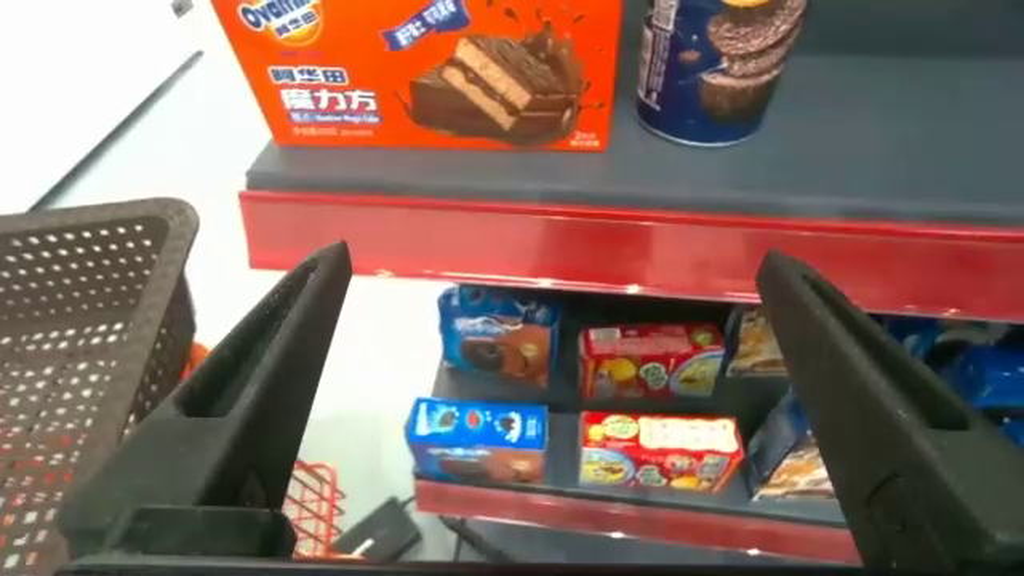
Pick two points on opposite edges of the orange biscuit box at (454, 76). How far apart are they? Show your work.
Physical size ≈ 16.9 cm
Opposite edges: (248, 76), (615, 76)
Apparent size = 615 - 248 = 367 px
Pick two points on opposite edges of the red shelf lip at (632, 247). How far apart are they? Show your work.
Physical size ≈ 3.8 cm
Opposite edges: (630, 290), (634, 210)
Apparent size = √((634 - 630)² + (290 - 210)²) = 80 px
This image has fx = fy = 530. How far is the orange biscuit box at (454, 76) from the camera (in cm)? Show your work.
Depth = focal length × physical size / apparent size = 530 × 16.9 / 367 = 24.4 cm
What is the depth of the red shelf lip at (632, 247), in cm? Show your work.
Depth = focal length × physical size / apparent size = 530 × 3.8 / 80 = 25.2 cm
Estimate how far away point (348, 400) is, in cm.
122.2
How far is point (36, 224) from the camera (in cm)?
35.4
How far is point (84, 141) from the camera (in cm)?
177.1
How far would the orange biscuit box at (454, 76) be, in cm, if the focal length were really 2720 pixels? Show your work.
Depth = focal length × physical size / apparent size = 2720 × 16.9 / 367 = 125.3 cm
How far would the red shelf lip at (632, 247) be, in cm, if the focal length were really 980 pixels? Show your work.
Depth = focal length × physical size / apparent size = 980 × 3.8 / 80 = 46.5 cm
